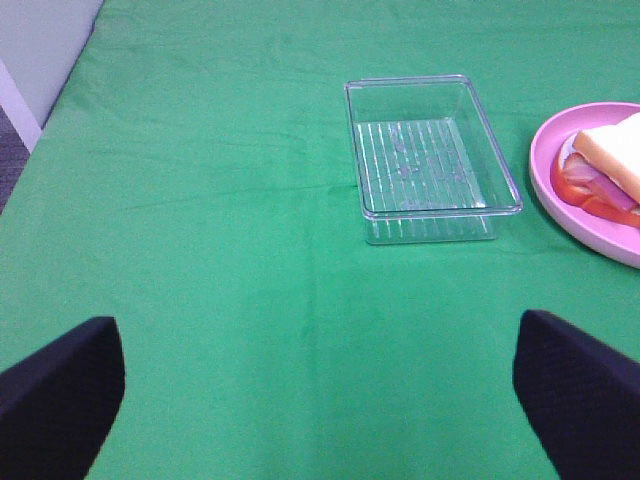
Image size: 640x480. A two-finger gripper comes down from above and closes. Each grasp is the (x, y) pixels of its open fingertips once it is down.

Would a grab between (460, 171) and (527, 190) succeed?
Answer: Yes

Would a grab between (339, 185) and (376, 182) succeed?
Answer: Yes

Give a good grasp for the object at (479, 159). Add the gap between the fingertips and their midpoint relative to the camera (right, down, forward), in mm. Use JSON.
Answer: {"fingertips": [[457, 159], [506, 153]], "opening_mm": 50, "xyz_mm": [161, -60, 487]}

